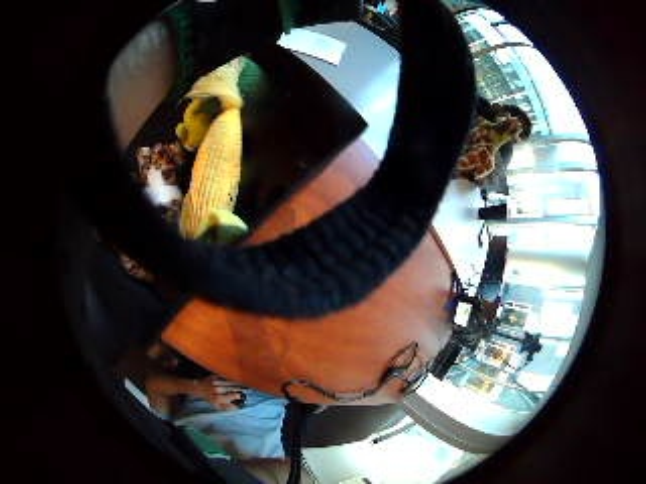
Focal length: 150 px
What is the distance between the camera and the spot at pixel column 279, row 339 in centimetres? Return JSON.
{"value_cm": 24.9}
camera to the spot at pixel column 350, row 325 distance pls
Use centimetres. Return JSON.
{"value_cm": 30.6}
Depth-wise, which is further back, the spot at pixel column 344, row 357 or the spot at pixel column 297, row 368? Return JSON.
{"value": "spot at pixel column 344, row 357"}
